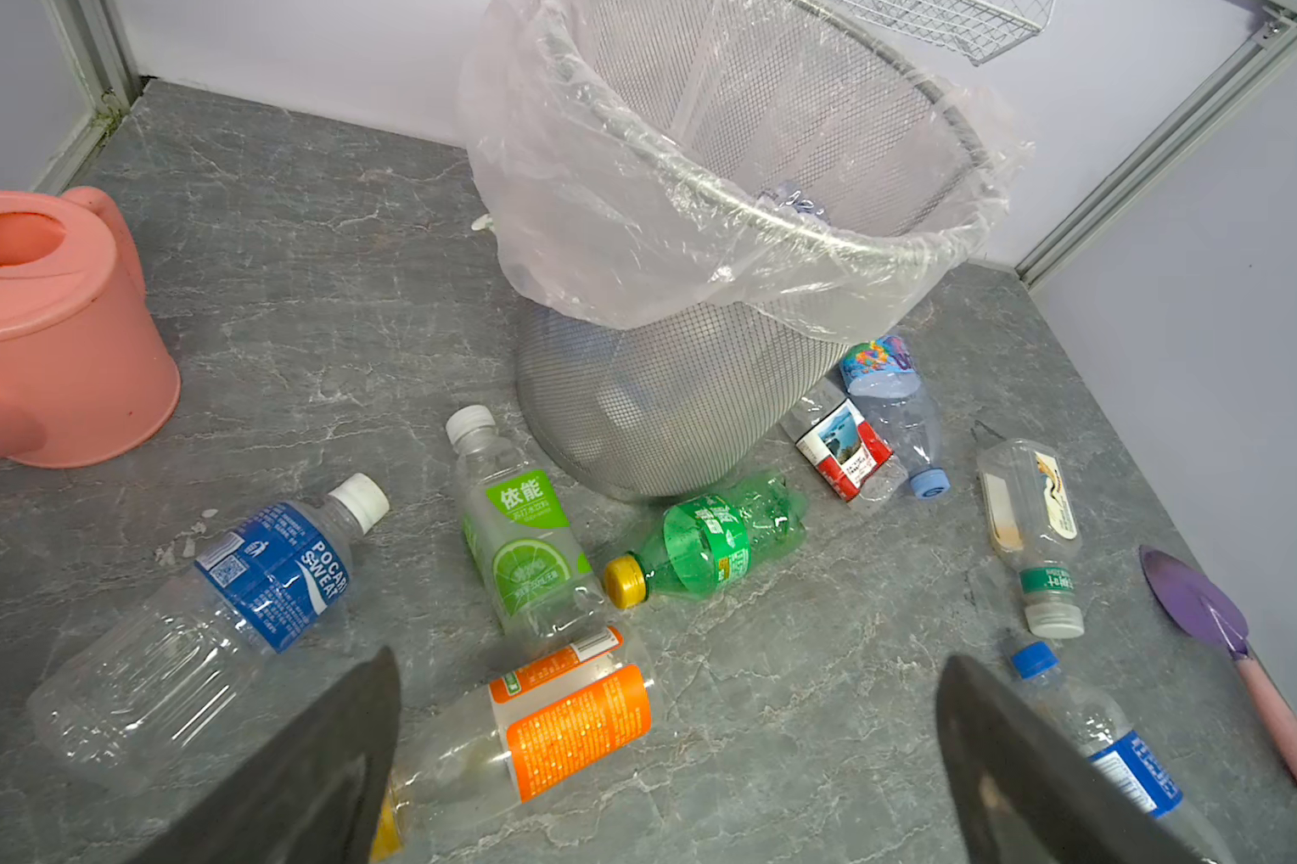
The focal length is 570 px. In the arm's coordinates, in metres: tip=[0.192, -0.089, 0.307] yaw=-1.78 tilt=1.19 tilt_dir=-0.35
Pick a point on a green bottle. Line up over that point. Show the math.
Green bottle: pixel (736, 528)
Spot straight below the gripper: (463, 827)
Error right in the image ~ 0.147 m
Error up in the image ~ 0.156 m
Image right, in the arm's axes = (cos(yaw), sin(yaw)) = (cos(-1.78), sin(-1.78)) = (-0.208, -0.978)
Image up, in the arm's axes = (-sin(yaw), cos(yaw)) = (0.978, -0.208)
Move = error right * image right + error up * image up = 0.147 * (-0.208, -0.978) + 0.156 * (0.978, -0.208) = (0.122, -0.176) m
Goal = tip + move = (0.192, -0.089) + (0.122, -0.176) = (0.314, -0.265) m
Distance to move = sqrt(0.122**2 + (-0.176)**2) = 0.214 m
Lined up already (within 0.02 m)? 0.214 >= 0.02, so no
